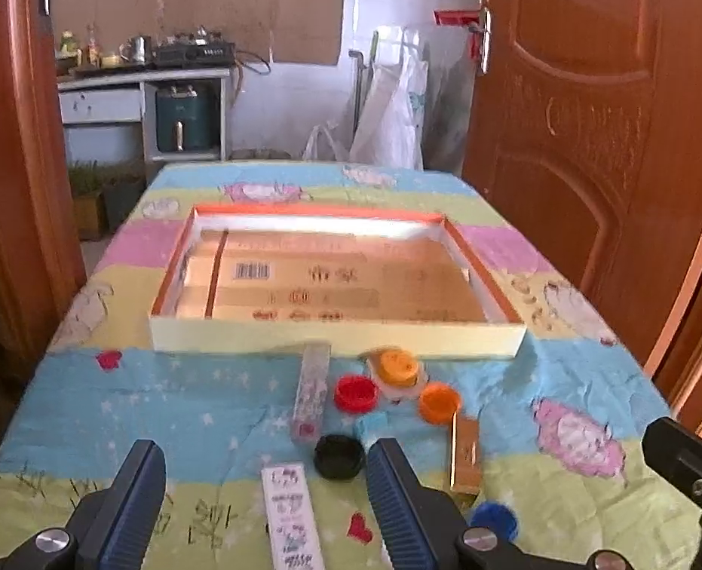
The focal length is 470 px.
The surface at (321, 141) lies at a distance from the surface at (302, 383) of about 134.5 cm.
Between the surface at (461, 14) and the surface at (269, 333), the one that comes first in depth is the surface at (269, 333).
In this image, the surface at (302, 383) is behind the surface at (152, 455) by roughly 19.8 cm.
